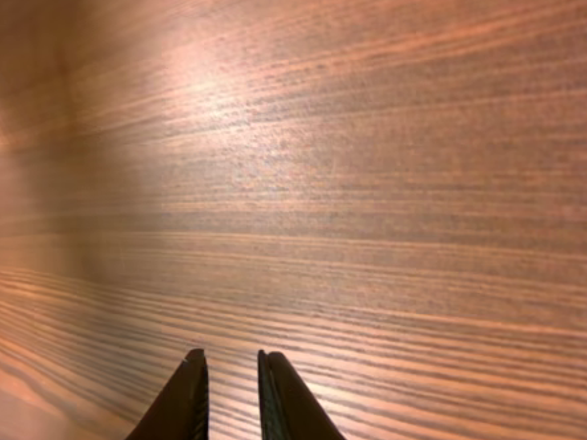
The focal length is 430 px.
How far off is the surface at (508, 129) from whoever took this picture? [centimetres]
Around 18.7 centimetres.
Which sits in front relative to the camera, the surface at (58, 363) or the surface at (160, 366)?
The surface at (160, 366).
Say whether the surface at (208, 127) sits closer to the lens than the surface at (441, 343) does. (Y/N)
N.
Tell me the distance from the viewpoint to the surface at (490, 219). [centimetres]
Around 19.5 centimetres.
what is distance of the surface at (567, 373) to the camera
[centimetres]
Around 19.1 centimetres.
